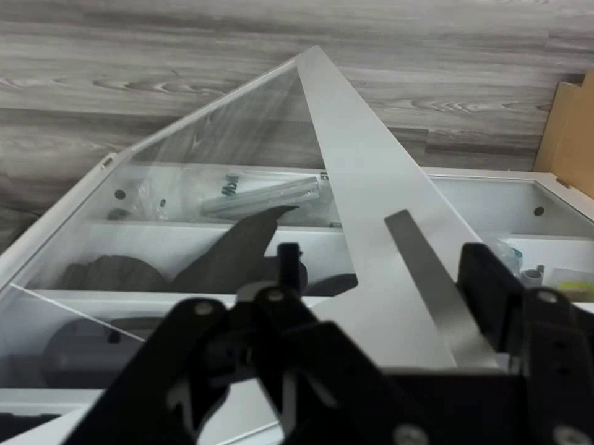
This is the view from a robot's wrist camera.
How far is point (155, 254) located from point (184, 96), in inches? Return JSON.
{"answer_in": 20.4}
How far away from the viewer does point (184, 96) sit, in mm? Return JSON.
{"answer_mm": 1273}
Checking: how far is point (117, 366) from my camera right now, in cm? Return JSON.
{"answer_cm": 66.1}
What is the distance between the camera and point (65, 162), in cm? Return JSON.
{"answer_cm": 133.9}
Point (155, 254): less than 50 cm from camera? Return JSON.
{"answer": false}
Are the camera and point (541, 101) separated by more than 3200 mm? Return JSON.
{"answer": false}
